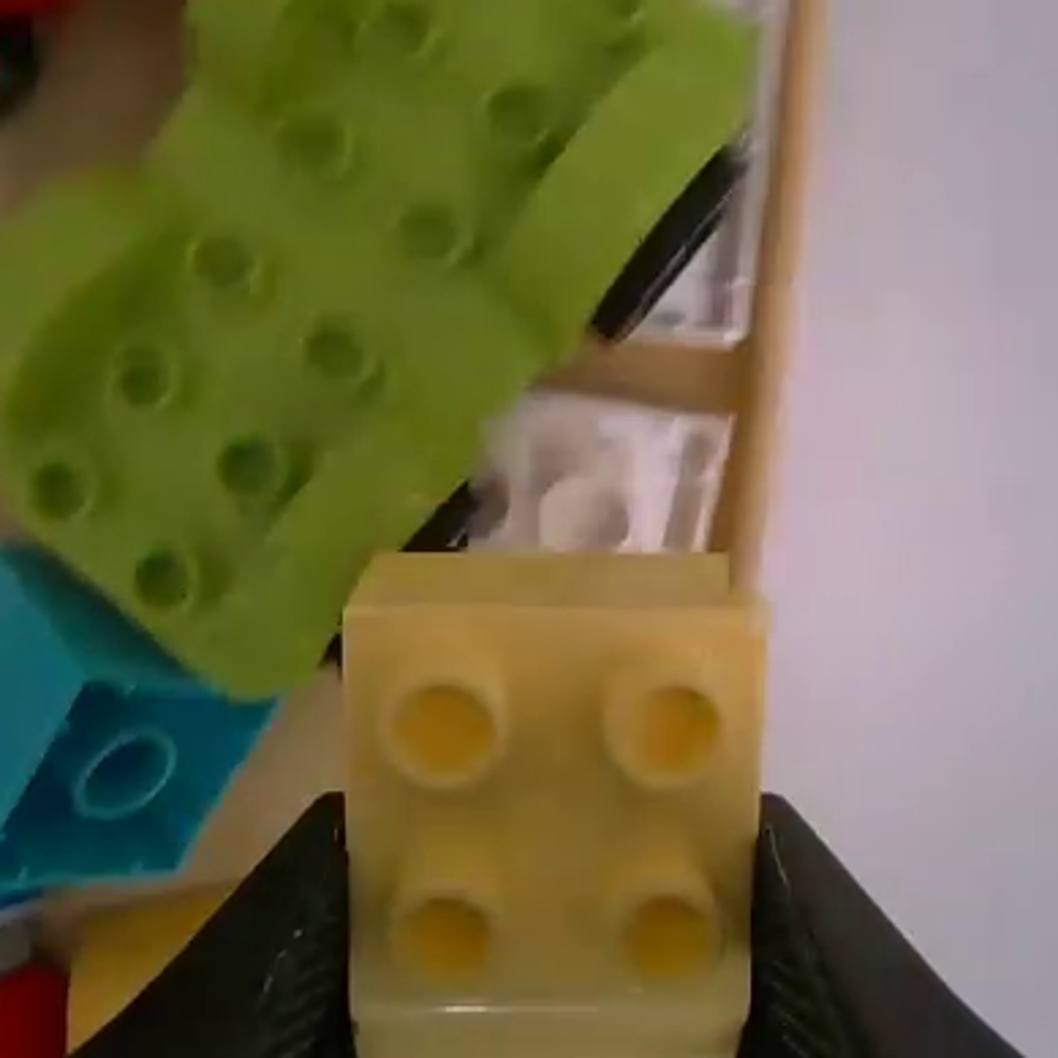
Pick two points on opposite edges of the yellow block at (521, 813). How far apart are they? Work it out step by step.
True size ~ 3.3 cm
Edge pixels: (346, 813), (757, 813)
Size in the image = 757 - 346 = 411 px
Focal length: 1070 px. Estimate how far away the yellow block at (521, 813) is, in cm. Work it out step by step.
Distance = focal length * true size / size in the image = 1070 * 3.3 / 411 = 8.6 cm
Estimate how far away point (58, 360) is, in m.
0.116
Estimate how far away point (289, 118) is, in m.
0.115
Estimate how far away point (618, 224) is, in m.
0.107
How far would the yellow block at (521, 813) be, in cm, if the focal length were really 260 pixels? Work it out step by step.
Distance = focal length * true size / size in the image = 260 * 3.3 / 411 = 2.1 cm
